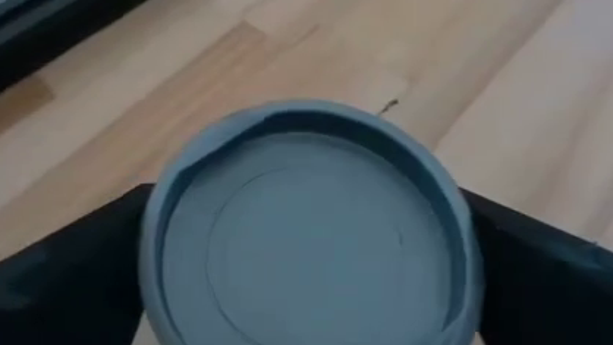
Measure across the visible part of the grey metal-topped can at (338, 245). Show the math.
Real size: about 6.4 cm
Endpoints: (141, 247), (475, 244)
Size in the image = sqrt((475 - 141)^2 + (247 - 244)^2) = 334 px
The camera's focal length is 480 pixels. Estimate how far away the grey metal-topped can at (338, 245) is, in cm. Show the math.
Distance = focal length * real size / size in the image = 480 * 6.4 / 334 = 9.2 cm
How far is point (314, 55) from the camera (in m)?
0.193
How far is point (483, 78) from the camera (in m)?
0.187
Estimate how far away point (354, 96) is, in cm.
18.2
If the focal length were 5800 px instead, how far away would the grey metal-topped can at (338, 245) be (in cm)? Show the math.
Distance = focal length * real size / size in the image = 5800 * 6.4 / 334 = 111.1 cm
